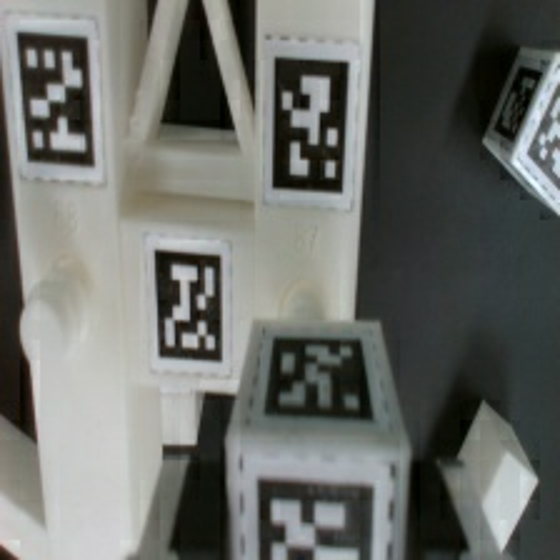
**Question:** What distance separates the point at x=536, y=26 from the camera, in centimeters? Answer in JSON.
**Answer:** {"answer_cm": 19.2}

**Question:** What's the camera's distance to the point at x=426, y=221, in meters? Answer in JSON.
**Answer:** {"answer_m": 0.212}

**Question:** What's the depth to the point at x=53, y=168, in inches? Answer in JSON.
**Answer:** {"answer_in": 4.0}

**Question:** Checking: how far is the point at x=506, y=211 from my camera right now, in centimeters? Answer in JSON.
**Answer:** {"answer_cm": 21.0}

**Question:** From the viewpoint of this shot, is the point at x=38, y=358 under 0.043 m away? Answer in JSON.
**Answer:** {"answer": false}

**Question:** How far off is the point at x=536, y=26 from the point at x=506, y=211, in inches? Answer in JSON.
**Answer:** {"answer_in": 2.1}

